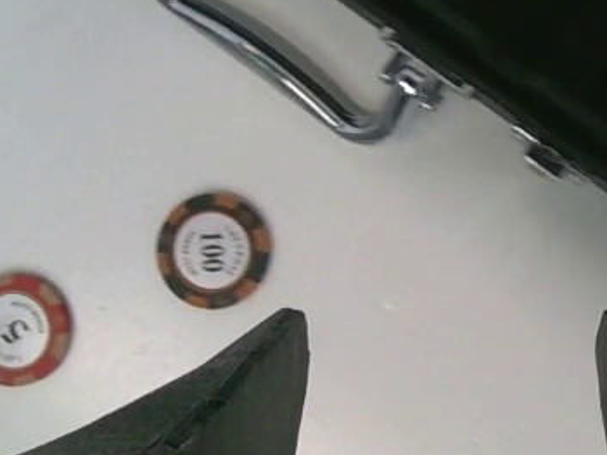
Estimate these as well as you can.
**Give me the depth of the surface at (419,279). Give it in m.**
0.252

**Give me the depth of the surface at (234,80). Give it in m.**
0.272

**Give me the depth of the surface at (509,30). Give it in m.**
0.219

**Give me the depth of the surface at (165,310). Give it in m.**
0.277

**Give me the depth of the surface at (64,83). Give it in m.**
0.289

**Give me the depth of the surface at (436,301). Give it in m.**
0.250

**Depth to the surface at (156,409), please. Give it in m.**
0.098

